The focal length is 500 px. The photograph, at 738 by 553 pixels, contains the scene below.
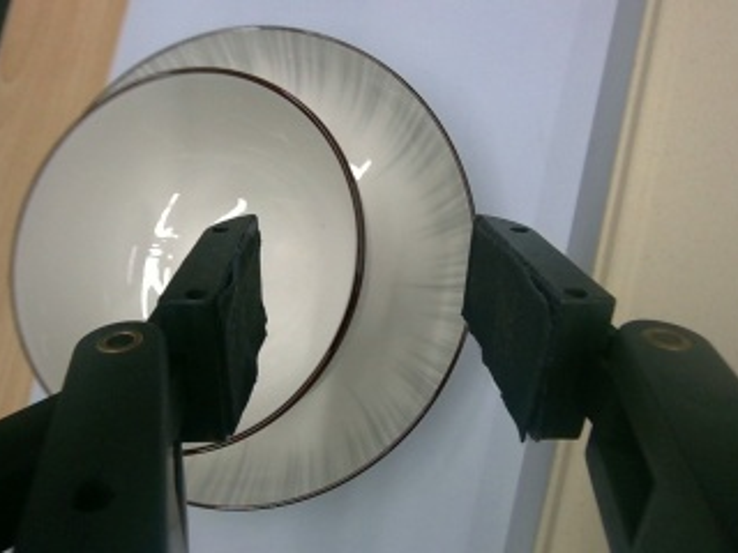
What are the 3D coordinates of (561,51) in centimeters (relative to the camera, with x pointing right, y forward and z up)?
(7.6, 20.4, 9.0)

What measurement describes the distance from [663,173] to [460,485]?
0.455 ft

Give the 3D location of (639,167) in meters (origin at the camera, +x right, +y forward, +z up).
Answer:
(0.100, 0.192, 0.041)

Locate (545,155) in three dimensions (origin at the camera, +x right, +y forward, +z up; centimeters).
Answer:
(6.9, 20.1, 4.8)

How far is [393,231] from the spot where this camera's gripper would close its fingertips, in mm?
94

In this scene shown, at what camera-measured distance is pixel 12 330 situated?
257mm

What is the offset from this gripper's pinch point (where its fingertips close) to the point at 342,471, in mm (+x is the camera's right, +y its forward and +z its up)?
(-7, 64, -72)

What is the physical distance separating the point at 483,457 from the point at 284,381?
0.083 metres

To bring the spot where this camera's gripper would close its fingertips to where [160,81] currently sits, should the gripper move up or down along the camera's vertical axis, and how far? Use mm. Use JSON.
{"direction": "up", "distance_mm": 57}

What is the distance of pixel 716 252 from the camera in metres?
0.185

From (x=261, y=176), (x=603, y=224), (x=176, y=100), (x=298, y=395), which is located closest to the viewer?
(x=298, y=395)

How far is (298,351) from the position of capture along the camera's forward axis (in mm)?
207

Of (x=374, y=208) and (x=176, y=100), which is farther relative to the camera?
(x=374, y=208)

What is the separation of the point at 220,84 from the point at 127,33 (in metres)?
0.133

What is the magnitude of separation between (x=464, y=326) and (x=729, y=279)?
0.097m

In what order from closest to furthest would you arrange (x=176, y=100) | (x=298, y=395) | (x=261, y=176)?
1. (x=298, y=395)
2. (x=176, y=100)
3. (x=261, y=176)

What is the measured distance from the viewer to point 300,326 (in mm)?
208

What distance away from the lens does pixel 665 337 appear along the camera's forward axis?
0.075m

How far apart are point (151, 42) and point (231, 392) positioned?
224 millimetres

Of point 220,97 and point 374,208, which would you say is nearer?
point 220,97

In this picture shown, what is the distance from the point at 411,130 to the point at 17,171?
0.231 metres

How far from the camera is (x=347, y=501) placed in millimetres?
201

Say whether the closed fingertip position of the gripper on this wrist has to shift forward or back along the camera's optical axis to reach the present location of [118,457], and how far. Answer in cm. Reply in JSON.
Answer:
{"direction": "back", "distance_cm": 5.5}

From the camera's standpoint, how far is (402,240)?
0.197m

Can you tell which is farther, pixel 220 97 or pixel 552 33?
pixel 552 33

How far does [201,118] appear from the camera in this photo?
17.0cm

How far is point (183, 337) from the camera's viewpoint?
0.078 m
